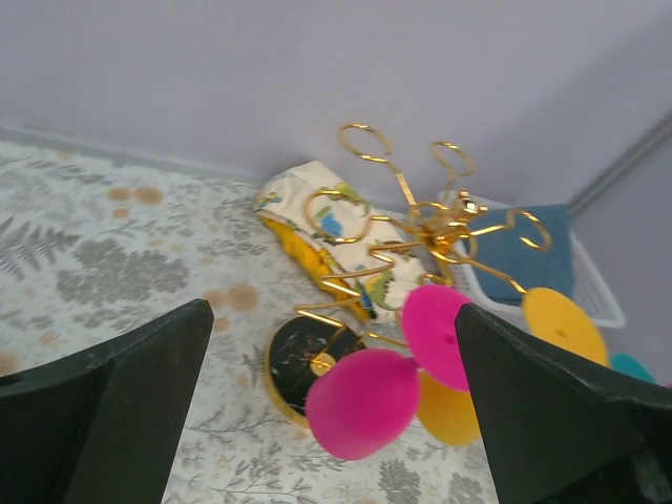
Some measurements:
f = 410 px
**Which is nearer in depth, the point at (x=371, y=248) or the point at (x=379, y=456)?**
The point at (x=379, y=456)

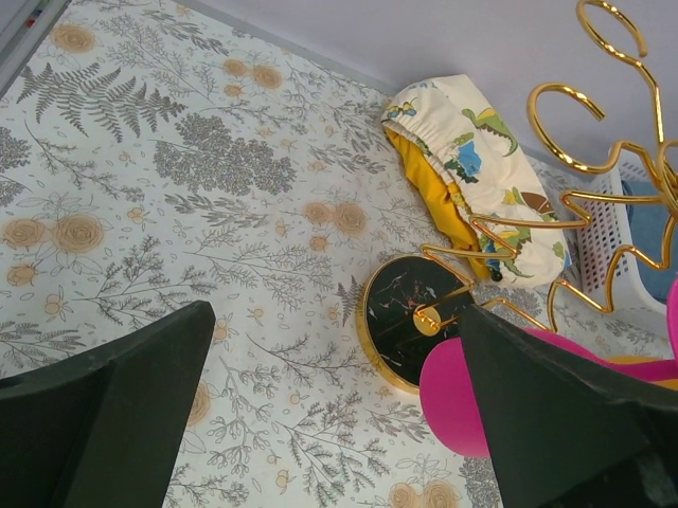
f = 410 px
**Which is nearer in depth, the point at (x=460, y=302) or the point at (x=146, y=356)?**
The point at (x=146, y=356)

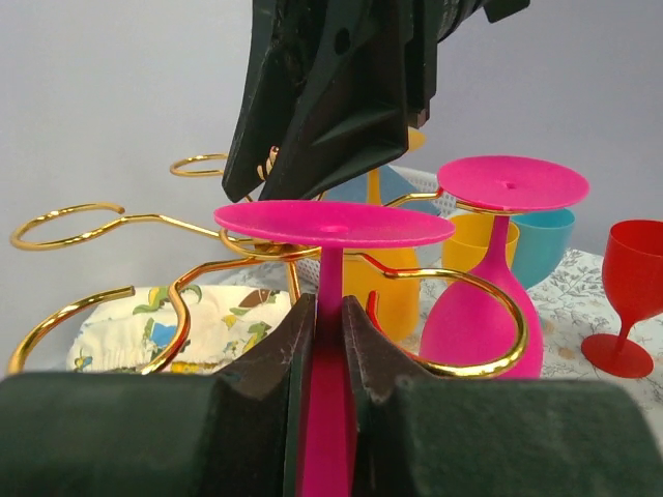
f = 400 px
**Which is nearer in depth, the point at (x=99, y=134) or the point at (x=217, y=121)?**
The point at (x=99, y=134)

